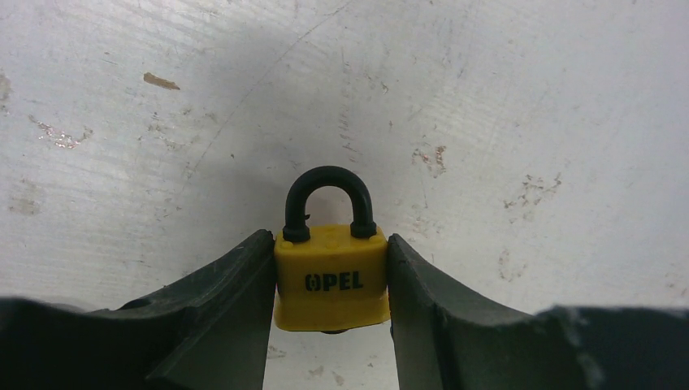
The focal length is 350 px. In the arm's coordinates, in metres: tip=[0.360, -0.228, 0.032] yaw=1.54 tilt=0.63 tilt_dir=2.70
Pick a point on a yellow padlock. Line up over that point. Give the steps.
Yellow padlock: at (329, 280)
Spot straight below the gripper: (330, 239)
Offset right in the image ≈ -0.006 m
Offset up in the image ≈ -0.007 m
Image right, in the arm's axes = (cos(yaw), sin(yaw)) = (cos(1.54), sin(1.54)) = (0.031, 1.000)
Image up, in the arm's axes = (-sin(yaw), cos(yaw)) = (-1.000, 0.031)
Move = offset right · image right + offset up · image up = -0.006 · (0.031, 1.000) + (-0.007) · (-1.000, 0.031) = (0.007, -0.006) m
New position = tip + move = (0.360, -0.228) + (0.007, -0.006) = (0.367, -0.234) m
Length of the move = √(0.007² + (-0.006)²) = 0.009 m
Lined up to begin with (within 0.02 m)? 0.009 < 0.02, so yes
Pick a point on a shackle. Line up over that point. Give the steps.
Shackle: at (328, 183)
Spot straight below the gripper: (330, 239)
Offset right in the image ≈ -0.002 m
Offset up in the image ≈ 0.026 m
Image right, in the arm's axes = (cos(yaw), sin(yaw)) = (cos(1.54), sin(1.54)) = (0.031, 1.000)
Image up, in the arm's axes = (-sin(yaw), cos(yaw)) = (-1.000, 0.031)
Move = offset right · image right + offset up · image up = -0.002 · (0.031, 1.000) + 0.026 · (-1.000, 0.031) = (-0.026, -0.001) m
New position = tip + move = (0.360, -0.228) + (-0.026, -0.001) = (0.334, -0.229) m
Length of the move = √((-0.026)² + (-0.001)²) = 0.026 m
Lined up to begin with (within 0.02 m)? 0.026 ≥ 0.02, so no
